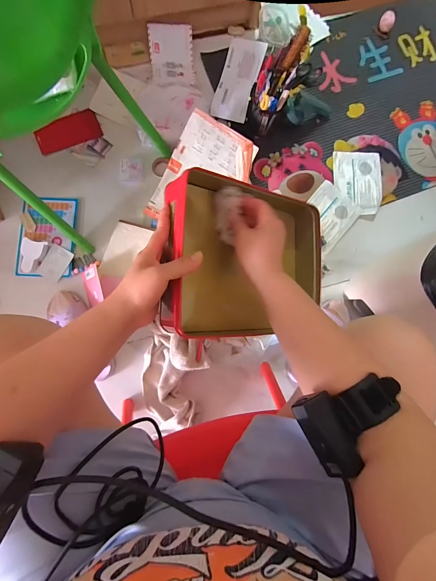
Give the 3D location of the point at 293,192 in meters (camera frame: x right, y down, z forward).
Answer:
(0.212, -0.274, 0.787)

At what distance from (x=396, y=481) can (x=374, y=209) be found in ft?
2.510

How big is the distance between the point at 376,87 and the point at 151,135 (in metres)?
0.710

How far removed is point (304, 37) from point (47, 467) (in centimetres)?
88.8

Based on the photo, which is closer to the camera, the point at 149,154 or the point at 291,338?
the point at 291,338

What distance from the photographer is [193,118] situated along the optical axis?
0.702 meters

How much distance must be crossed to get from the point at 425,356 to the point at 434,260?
224 mm

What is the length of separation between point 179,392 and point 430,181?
0.937m

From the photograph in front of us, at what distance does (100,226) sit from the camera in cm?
74.1

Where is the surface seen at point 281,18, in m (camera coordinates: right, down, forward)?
(0.183, -0.783, 0.813)

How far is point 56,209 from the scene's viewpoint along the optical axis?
2.370 feet

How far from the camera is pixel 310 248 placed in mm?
470

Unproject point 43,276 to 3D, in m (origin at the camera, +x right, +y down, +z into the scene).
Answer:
(-0.444, -0.035, 0.717)

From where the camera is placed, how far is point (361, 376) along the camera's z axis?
0.266 m

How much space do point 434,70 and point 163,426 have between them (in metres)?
1.323

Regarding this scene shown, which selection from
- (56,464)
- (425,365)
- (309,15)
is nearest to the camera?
(56,464)

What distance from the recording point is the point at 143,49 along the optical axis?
805 mm

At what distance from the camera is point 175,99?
77.1 centimetres

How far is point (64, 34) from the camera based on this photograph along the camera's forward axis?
413mm

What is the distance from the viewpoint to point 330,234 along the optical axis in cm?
78.1

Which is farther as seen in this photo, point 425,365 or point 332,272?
point 332,272

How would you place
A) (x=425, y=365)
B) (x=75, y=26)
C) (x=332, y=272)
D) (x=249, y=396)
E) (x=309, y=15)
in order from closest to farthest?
(x=425, y=365) → (x=75, y=26) → (x=249, y=396) → (x=332, y=272) → (x=309, y=15)
